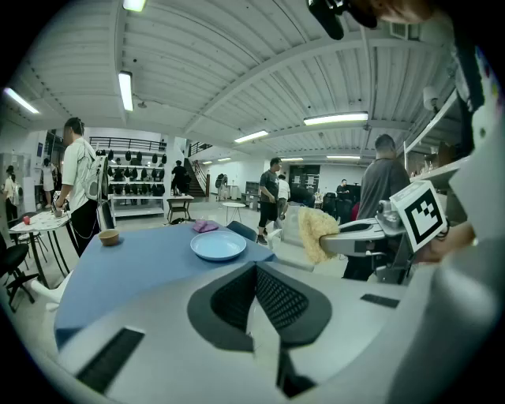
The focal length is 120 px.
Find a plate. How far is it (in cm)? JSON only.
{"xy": [213, 246], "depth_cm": 52.7}
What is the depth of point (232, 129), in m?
3.172
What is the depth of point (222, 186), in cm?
495.9
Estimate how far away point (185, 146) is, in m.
4.849
